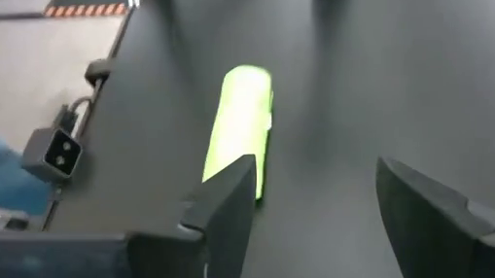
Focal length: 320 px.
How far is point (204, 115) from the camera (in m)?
0.409
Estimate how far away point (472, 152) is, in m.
0.357
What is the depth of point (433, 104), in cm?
39.9
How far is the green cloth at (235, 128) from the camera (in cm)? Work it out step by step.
Real size ≈ 6.1 cm
Endpoints: (214, 124), (266, 134)
Size in pixels = √((266 - 214)² + (134 - 124)²) = 53 px
Distance = focal length × real size / size in pixels = 320 × 6.1 / 53 = 36.8 cm
